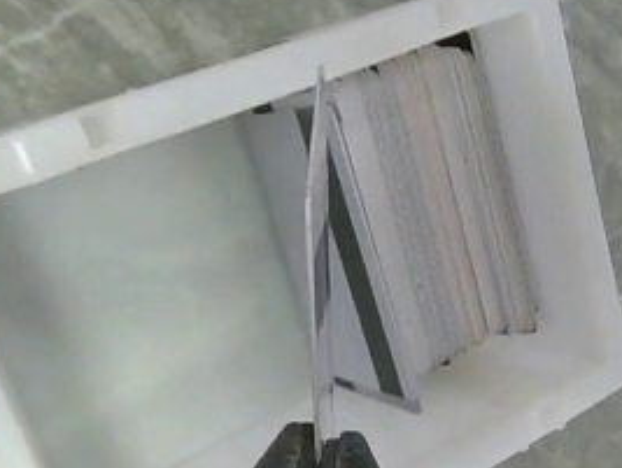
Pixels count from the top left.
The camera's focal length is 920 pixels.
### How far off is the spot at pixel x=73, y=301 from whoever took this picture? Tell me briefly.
From where the picture was taken, the spot at pixel x=73, y=301 is about 26.3 cm away.

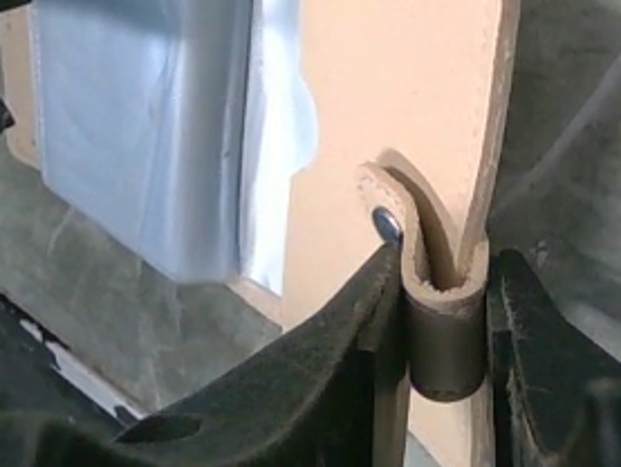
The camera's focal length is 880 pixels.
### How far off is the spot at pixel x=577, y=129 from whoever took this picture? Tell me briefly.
From where the picture was taken, the spot at pixel x=577, y=129 is about 13.7 cm away.

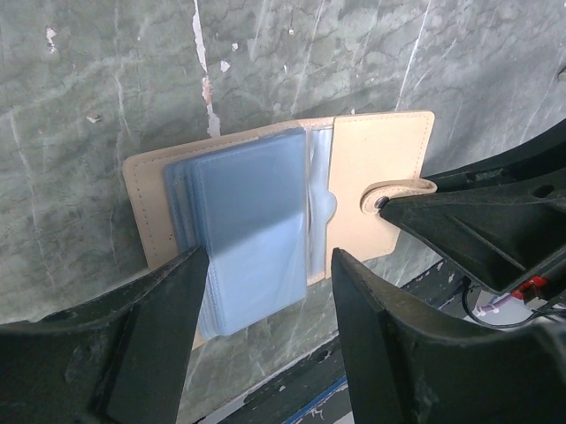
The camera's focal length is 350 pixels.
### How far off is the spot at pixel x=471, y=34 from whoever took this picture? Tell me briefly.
From where the picture was taken, the spot at pixel x=471, y=34 is about 23.1 cm away.

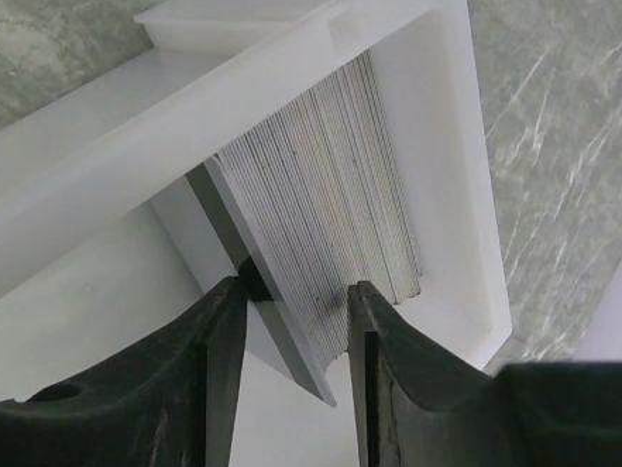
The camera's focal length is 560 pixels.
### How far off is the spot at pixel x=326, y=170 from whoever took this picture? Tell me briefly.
From where the picture was taken, the spot at pixel x=326, y=170 is about 13.9 cm away.

